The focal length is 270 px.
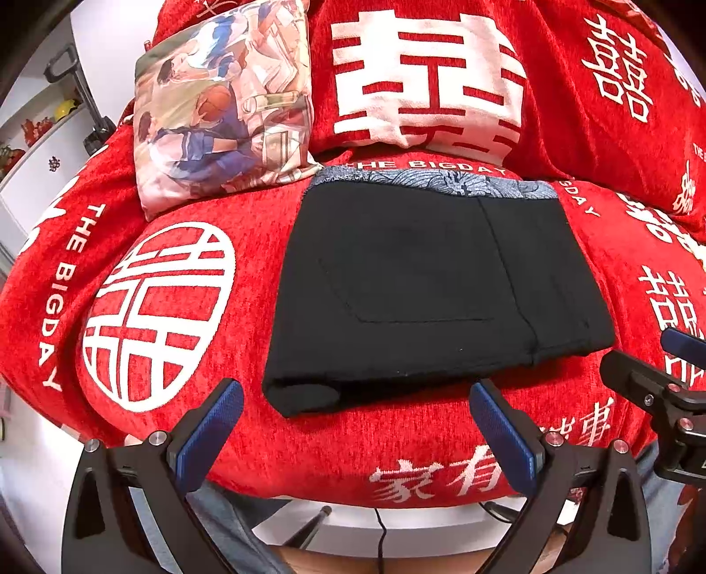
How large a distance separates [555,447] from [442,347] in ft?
0.34

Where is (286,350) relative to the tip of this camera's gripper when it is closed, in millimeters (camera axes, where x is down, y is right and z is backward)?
(-5, -42, -32)

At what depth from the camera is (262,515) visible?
0.945 feet

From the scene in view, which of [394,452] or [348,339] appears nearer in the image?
[348,339]

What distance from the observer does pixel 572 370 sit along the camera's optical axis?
0.20 metres

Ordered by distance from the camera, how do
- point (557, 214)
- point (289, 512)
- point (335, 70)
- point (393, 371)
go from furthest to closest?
point (289, 512), point (335, 70), point (557, 214), point (393, 371)

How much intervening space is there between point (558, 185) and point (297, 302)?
22.72 inches

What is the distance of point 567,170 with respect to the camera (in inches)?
16.03

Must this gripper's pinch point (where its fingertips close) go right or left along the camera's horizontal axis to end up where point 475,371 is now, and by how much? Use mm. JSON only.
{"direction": "right", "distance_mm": 75}

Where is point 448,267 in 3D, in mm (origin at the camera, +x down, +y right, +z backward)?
(-24, 66, -186)

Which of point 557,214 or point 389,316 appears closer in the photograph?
point 389,316

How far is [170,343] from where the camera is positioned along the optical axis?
242 millimetres

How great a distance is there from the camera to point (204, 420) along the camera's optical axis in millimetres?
77

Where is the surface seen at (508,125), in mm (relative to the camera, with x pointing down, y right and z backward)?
(-317, 276, -357)

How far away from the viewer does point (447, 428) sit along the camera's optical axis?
0.651 feet

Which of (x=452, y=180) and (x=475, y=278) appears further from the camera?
(x=452, y=180)

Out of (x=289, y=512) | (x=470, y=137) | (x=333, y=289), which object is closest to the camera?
(x=333, y=289)

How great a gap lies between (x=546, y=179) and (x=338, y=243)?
528mm

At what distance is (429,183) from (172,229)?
38.4 cm

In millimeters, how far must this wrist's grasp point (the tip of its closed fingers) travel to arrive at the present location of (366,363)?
26

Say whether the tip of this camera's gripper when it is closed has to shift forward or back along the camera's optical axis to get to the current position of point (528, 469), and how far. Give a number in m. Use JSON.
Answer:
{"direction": "back", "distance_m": 0.073}

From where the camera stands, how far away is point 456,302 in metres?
0.17

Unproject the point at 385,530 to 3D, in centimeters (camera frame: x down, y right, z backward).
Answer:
(54.4, 7.3, -47.8)

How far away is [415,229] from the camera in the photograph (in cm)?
20.2

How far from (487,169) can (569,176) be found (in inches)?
9.13

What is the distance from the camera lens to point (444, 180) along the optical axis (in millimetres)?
231

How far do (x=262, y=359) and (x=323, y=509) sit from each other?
517 millimetres
